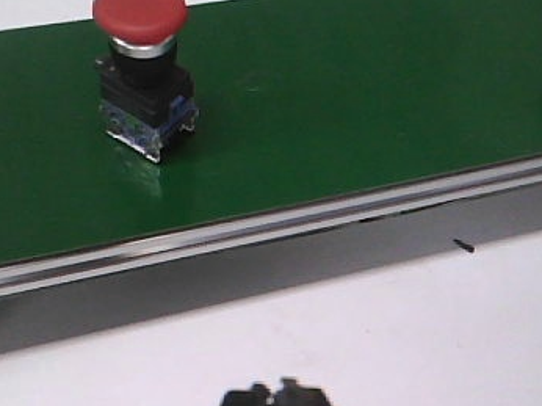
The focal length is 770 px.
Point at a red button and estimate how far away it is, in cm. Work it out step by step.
Location: (137, 8)
Opposite edges: (93, 10), (187, 10)
Size in pixels = 187 - 93 = 94 px
True size ≈ 3.7 cm
Depth = focal length · true size / size in pixels = 770 · 3.7 / 94 = 30.3 cm
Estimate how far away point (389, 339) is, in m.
0.398
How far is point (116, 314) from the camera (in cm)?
39.4
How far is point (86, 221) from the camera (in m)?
0.339
